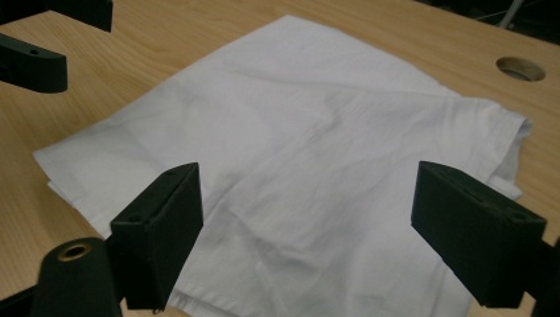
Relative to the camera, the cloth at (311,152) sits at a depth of 21.2 cm.
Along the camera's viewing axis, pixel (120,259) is 6.3 cm out.
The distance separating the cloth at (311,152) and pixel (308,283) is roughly 8.9 cm.
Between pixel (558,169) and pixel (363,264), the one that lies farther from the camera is pixel (558,169).
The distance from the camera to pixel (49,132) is 26.3 cm.
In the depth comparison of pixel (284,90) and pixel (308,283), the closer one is pixel (308,283).
